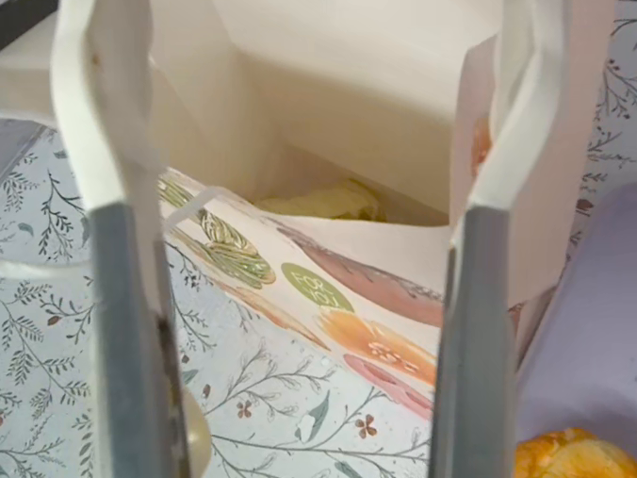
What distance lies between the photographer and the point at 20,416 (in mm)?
492

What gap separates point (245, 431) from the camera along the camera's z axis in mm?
437

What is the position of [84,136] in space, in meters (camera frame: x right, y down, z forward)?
(-0.033, -0.014, 0.089)

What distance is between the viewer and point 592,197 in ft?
1.428

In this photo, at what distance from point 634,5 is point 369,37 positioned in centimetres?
30.0

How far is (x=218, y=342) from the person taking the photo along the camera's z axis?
471 millimetres

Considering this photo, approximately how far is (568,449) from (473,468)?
29.0 centimetres

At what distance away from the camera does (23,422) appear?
19.24 inches

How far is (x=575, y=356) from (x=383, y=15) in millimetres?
232

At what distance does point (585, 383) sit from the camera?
1.264 ft

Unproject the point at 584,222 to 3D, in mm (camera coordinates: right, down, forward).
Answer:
(179, -11, 428)

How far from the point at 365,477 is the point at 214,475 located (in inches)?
4.08

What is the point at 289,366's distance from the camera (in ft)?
1.471

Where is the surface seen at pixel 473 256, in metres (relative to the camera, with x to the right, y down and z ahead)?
(0.021, 0.002, 0.084)

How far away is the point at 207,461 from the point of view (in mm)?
429

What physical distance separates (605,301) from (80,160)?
0.382 meters

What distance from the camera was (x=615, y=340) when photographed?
39.0cm

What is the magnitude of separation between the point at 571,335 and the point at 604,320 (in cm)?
2.2
